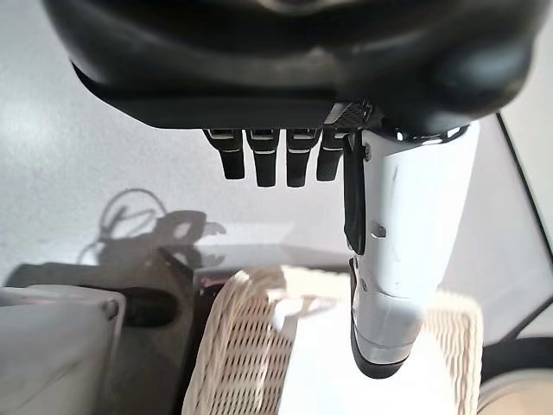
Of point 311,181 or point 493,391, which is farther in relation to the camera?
point 311,181

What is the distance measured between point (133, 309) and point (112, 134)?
32.3cm

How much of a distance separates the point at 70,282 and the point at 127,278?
0.270ft

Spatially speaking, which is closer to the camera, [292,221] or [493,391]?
[493,391]

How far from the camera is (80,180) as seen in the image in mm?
495

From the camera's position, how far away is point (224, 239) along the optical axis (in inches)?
22.82

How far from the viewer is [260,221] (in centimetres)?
62.0

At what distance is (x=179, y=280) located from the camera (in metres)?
0.53

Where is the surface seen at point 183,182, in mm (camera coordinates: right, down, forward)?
(-200, -43, 567)

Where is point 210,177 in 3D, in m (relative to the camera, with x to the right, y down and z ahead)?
(-0.152, -0.056, 0.591)

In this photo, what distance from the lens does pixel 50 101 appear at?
50.0 centimetres

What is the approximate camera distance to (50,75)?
50.8 cm

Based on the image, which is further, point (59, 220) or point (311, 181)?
point (311, 181)

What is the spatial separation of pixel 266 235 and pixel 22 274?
1.358ft

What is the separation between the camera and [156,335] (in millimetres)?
497

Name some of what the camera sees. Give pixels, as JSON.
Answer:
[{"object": "basket", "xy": [242, 346]}]

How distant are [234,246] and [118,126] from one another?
0.32 meters

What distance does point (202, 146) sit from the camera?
23.44 inches
